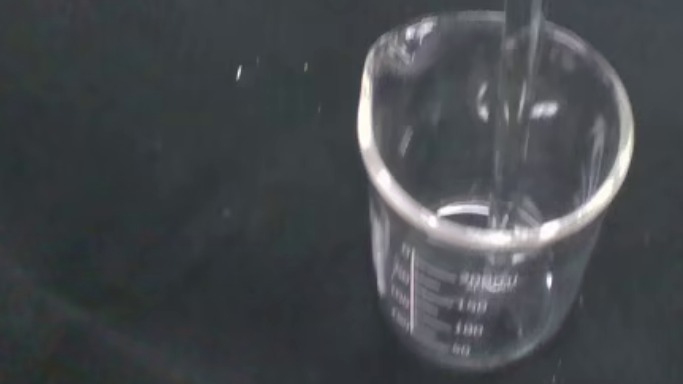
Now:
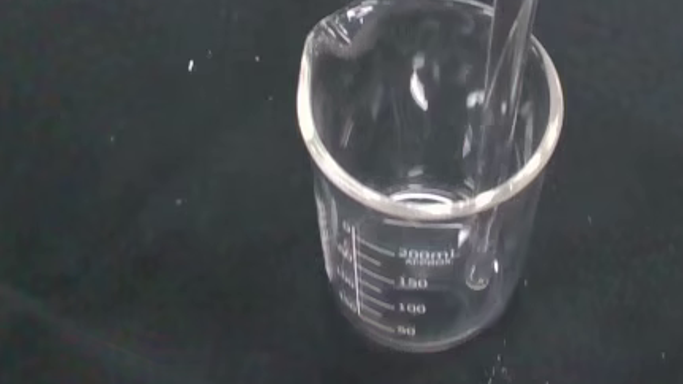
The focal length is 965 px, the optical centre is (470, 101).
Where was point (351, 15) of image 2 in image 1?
[410, 33]
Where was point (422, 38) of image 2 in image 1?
[479, 58]
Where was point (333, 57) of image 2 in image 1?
[394, 74]
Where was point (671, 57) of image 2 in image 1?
out of view
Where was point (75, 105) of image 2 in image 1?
[122, 111]
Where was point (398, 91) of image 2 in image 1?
[456, 106]
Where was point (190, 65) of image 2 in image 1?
[239, 72]
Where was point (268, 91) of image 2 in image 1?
[317, 99]
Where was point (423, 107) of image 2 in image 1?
[481, 121]
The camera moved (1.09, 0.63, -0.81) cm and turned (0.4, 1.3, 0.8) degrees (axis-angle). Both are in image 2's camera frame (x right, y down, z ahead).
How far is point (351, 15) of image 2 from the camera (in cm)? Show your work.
Match in image 1: (410, 33)
Lens distortion: small
Corrected for the turn = (410, 33) rotated by (-0.4, -1.3, -0.8) degrees = (387, 41)
Parallax in x = 387 - 351 = 36 px
Pixels from centre = 387 - 470 = -83 px
Depth = (focal length × move right - pixels from centre × move ahead) / parallax = (965 × 1.09 - (-83) × (-0.81)) / 36 = (1051.85 - 67.23) / 36 = 984.62 / 36 = 27.4 cm
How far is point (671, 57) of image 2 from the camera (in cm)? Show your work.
Match in image 1: out of view, so can't triangulate
Depth ≈ 38.0 cm
